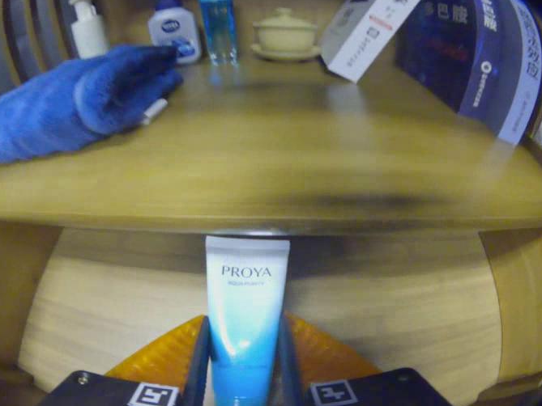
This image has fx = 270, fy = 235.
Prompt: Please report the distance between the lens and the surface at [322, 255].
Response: ~9.2in

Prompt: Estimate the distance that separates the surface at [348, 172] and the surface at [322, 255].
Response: ~4.8in

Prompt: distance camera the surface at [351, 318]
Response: ~7.7in

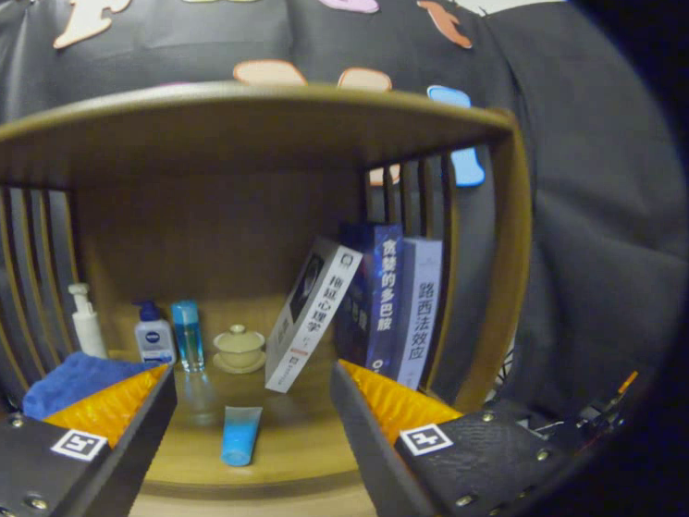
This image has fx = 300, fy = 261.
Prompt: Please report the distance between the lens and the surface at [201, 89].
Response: ~5.6in

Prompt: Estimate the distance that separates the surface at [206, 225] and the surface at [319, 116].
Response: ~13.3in

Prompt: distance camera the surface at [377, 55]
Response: ~23.4in

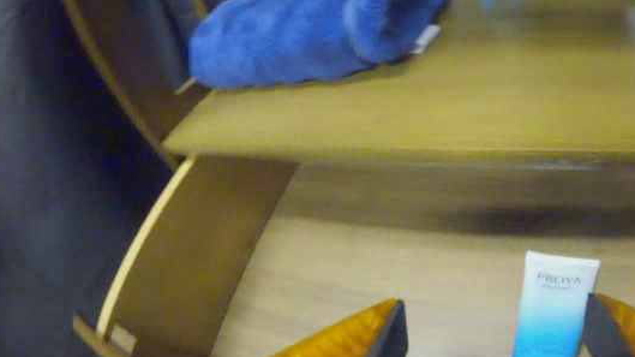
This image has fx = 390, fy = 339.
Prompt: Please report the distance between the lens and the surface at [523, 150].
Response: ~5.9in

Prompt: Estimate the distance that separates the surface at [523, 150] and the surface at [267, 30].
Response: ~6.8in

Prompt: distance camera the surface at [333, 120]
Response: ~8.6in

